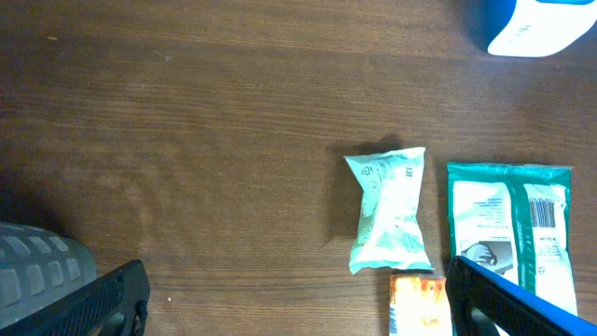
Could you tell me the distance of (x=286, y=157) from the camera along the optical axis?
330mm

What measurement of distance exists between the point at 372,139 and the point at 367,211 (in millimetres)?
85

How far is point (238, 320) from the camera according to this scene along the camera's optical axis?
304mm

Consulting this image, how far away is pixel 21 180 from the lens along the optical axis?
0.309 metres

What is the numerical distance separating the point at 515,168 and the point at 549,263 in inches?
4.09

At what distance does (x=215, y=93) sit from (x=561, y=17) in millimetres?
369

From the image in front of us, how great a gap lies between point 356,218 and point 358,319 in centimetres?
10.3

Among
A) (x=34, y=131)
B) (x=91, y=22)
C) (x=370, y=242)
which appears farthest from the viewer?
(x=91, y=22)

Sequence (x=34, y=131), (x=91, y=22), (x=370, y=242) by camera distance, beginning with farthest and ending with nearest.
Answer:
(x=91, y=22)
(x=34, y=131)
(x=370, y=242)

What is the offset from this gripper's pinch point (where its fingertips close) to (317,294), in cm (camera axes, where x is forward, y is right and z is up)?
(21.7, 2.0, -9.6)

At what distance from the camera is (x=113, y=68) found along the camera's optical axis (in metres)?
0.332

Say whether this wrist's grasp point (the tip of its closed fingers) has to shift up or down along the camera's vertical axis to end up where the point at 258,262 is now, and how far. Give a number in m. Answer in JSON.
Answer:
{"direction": "down", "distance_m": 0.063}

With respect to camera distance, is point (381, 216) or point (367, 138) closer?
point (381, 216)

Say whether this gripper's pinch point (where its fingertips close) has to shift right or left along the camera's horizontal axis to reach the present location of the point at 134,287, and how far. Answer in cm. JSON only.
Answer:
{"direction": "left", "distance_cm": 4.7}

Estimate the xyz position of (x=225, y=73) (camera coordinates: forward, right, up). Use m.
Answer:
(0.339, -0.083, 0.107)

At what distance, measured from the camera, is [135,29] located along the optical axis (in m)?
0.340

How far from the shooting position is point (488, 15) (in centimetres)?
37.1

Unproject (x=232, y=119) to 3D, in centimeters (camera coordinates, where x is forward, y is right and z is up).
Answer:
(33.2, -7.3, 5.3)

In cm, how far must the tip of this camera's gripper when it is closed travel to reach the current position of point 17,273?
20.7

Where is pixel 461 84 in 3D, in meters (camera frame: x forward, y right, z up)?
(0.356, 0.192, 0.099)

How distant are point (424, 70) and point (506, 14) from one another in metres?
0.094

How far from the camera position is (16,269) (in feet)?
0.635

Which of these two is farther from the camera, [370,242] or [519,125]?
[519,125]

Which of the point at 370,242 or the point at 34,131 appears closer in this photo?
the point at 370,242

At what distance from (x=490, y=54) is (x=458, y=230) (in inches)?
8.58

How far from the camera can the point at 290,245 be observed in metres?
0.317

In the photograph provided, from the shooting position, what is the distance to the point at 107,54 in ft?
1.095
